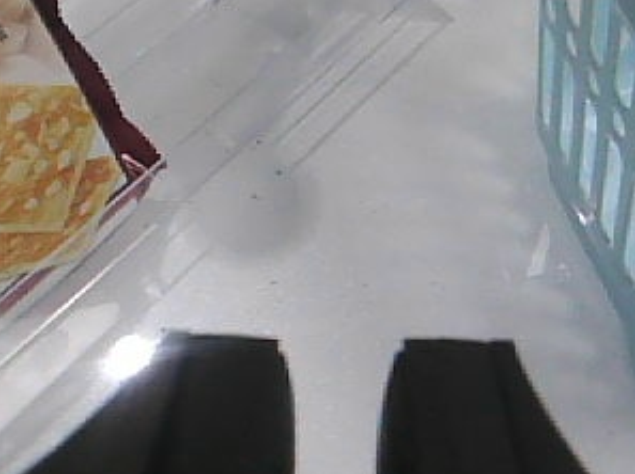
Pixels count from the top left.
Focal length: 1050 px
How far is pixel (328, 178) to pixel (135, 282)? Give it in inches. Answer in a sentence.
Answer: In the real scene, pixel (328, 178) and pixel (135, 282) are separated by 3.5 inches, point to point.
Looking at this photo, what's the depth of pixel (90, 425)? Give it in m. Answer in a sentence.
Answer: From the viewpoint of this photo, pixel (90, 425) is 0.096 meters away.
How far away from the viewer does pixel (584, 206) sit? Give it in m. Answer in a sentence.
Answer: In this image, the depth of pixel (584, 206) is roughly 0.391 meters.
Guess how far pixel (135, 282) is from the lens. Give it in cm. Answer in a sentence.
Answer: The range from the camera to pixel (135, 282) is 41.2 centimeters.
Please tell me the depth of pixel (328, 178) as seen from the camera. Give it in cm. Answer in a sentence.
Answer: The distance from the camera to pixel (328, 178) is 43.8 centimeters.
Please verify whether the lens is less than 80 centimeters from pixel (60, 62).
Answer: Yep
